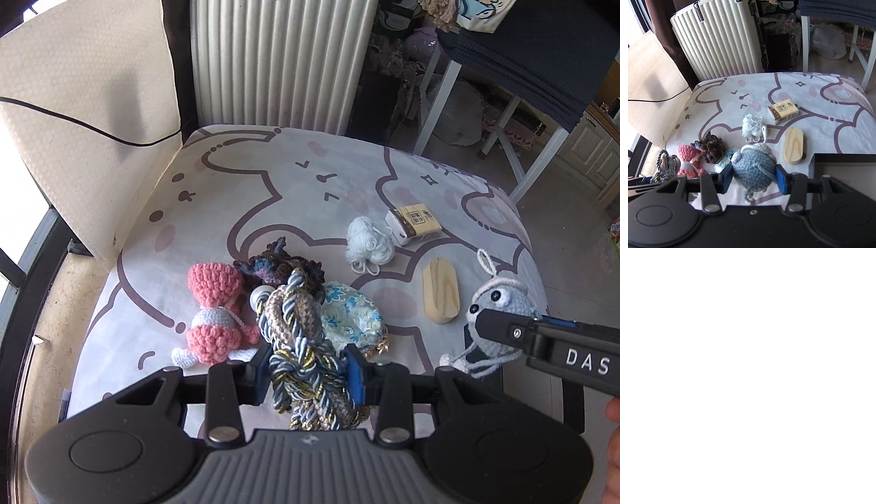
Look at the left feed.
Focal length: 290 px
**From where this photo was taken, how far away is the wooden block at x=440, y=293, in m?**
0.352 m

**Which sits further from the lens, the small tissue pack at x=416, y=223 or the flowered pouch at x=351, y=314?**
the small tissue pack

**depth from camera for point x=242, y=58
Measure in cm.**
42.2 cm

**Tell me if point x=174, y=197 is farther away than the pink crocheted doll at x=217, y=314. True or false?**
true

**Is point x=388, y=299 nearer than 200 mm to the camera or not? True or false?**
false

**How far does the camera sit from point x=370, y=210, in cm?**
43.6 cm

